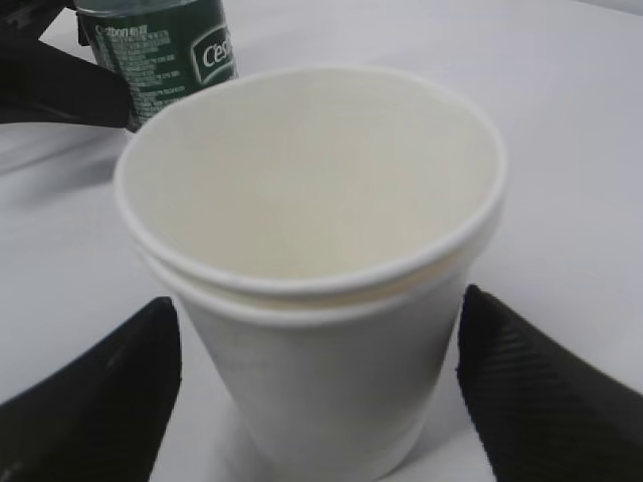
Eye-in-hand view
(1) the depth at point (555, 325)?
A) 168 millimeters
B) 86 millimeters
Solution: A
(2) Now find how far point (590, 189) is from point (610, 352).
A) 90 millimeters
B) 141 millimeters
Solution: A
(3) Is the distance from the camera to point (519, 440) smaller than the distance from the camera to point (590, 189)?
A) No
B) Yes
Solution: B
(4) Is it the case that point (44, 305) is closer to the camera than point (610, 352)?
A) No
B) Yes
Solution: A
(5) How far into the scene is point (228, 427), counting from the camera?
A) 157 millimeters
B) 246 millimeters
C) 388 millimeters
D) 609 millimeters
Solution: A
(6) What's the camera depth reading for point (74, 392)?
A) 77 millimeters
B) 113 millimeters
C) 166 millimeters
D) 53 millimeters
Solution: A
